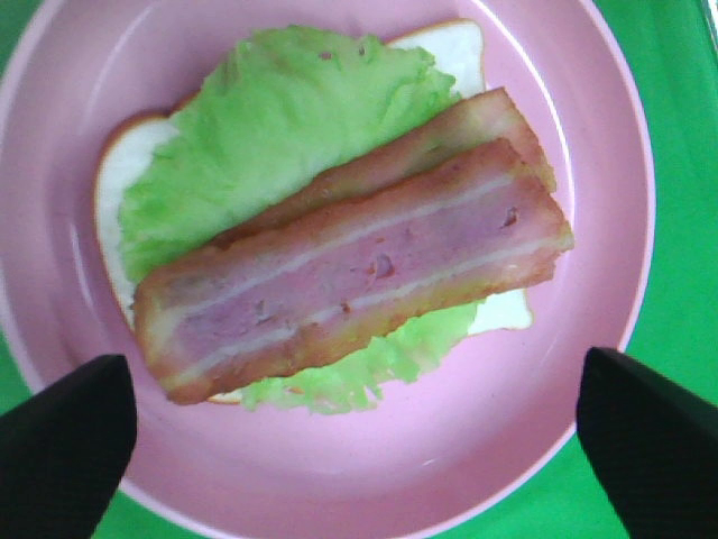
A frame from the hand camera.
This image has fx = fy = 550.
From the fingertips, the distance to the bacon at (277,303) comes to 51 mm.
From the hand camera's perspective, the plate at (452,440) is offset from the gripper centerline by 72 mm down.
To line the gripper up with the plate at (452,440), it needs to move 37 mm to the right.
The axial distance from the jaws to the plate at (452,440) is 69 mm.
